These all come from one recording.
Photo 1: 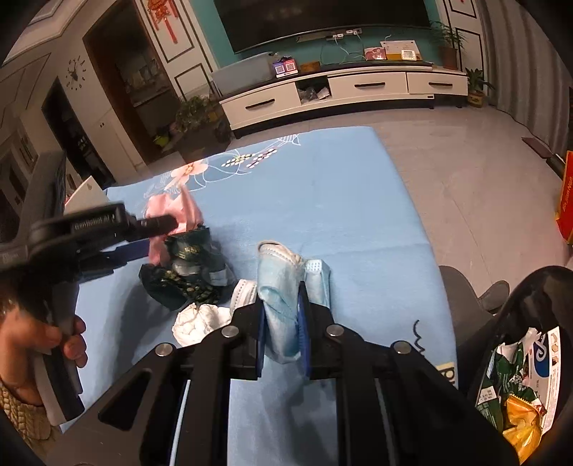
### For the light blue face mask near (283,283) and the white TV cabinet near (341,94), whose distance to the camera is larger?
the white TV cabinet

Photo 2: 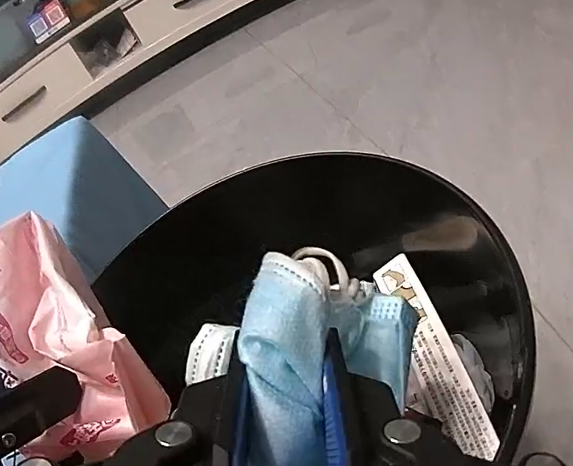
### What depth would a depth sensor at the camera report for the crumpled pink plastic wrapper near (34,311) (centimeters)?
approx. 15.9 centimeters

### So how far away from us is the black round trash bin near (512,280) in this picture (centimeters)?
approx. 14.4 centimeters

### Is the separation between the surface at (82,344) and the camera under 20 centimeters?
yep

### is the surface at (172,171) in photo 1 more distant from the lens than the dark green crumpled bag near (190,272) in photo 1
yep

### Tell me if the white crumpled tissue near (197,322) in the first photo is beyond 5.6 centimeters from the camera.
yep

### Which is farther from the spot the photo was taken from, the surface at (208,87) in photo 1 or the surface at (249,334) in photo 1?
the surface at (208,87) in photo 1

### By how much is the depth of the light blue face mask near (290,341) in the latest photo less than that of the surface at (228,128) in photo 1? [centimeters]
155.0 centimeters

